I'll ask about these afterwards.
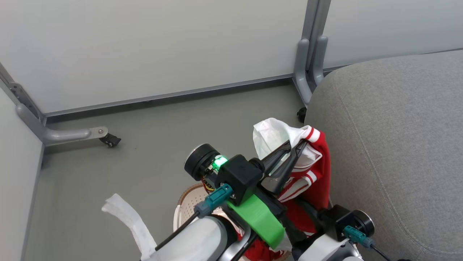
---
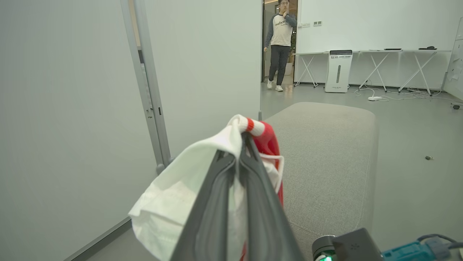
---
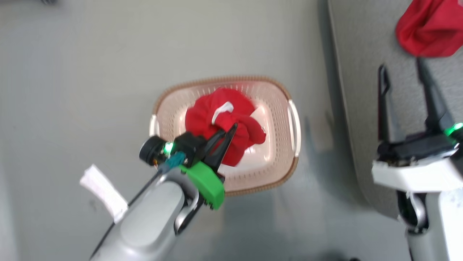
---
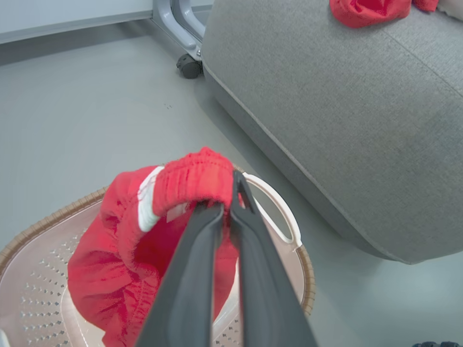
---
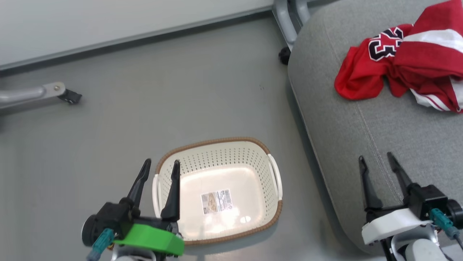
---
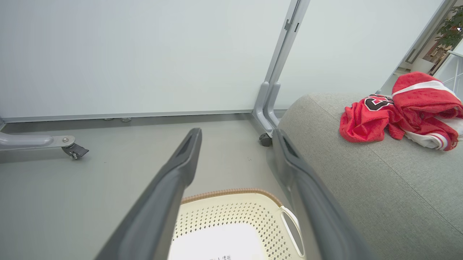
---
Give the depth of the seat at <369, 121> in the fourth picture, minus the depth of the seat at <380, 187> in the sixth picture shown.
-5.3 centimetres.
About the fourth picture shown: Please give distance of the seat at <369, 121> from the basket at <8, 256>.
40.6 centimetres.
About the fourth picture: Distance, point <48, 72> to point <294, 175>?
56.0 centimetres.
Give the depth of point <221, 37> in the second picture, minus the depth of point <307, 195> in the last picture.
95.5 centimetres.
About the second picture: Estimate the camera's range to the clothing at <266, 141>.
10.1 centimetres.
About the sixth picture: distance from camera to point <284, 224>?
41.0 centimetres.
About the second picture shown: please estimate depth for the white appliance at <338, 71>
298.0 centimetres.
